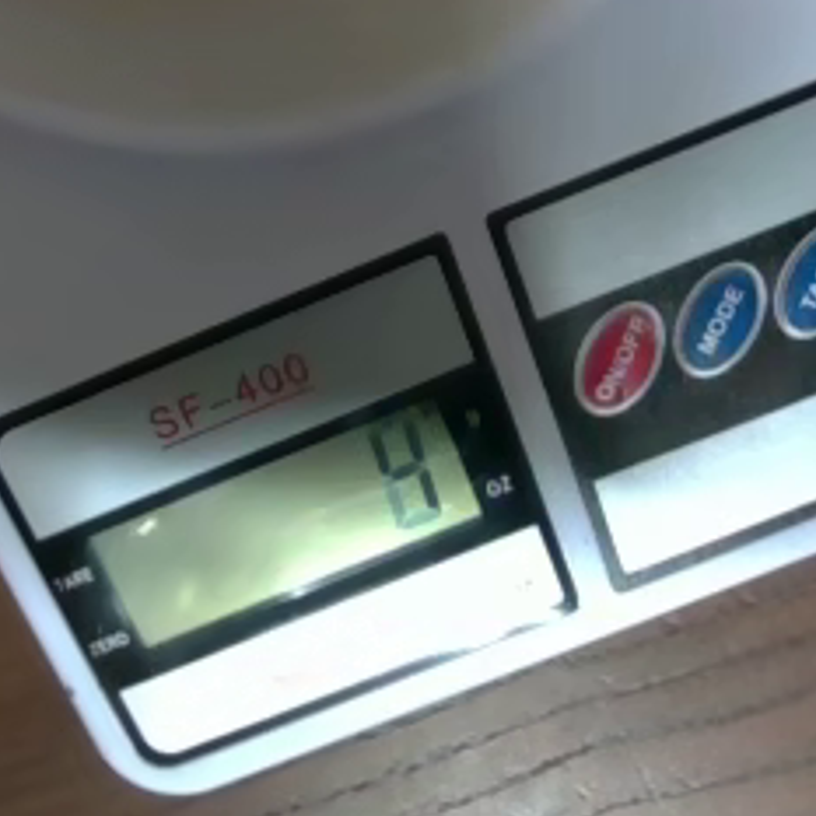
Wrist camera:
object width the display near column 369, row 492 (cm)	1.8
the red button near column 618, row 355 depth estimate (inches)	6.0
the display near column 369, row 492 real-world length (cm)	5.1
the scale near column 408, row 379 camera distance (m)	0.153
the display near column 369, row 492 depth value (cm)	15.7
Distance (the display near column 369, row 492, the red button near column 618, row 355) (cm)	3.8
